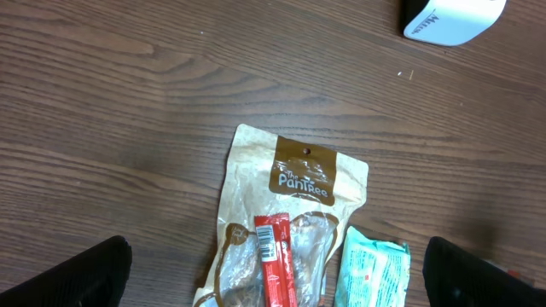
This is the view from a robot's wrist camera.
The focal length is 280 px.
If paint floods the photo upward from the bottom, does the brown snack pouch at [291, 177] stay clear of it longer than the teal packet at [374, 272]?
Yes.
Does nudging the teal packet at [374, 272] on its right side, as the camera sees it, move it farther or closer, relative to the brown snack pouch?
Closer.
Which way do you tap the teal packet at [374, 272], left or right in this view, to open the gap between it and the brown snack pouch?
Right.
